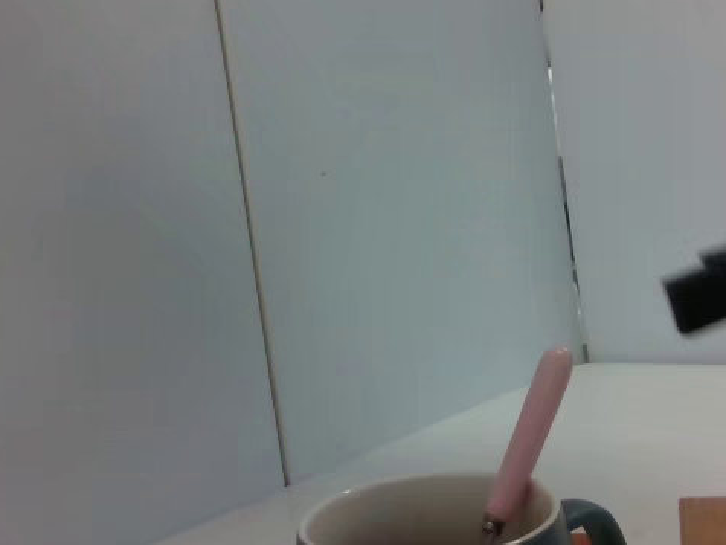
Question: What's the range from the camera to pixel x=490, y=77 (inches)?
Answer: 32 inches

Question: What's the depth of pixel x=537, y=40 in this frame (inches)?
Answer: 34 inches

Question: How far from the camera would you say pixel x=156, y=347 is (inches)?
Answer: 21 inches

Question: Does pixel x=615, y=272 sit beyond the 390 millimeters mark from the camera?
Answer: Yes

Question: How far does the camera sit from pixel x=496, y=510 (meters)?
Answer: 0.28 meters

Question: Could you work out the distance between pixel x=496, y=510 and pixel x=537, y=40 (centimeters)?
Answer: 65 centimeters

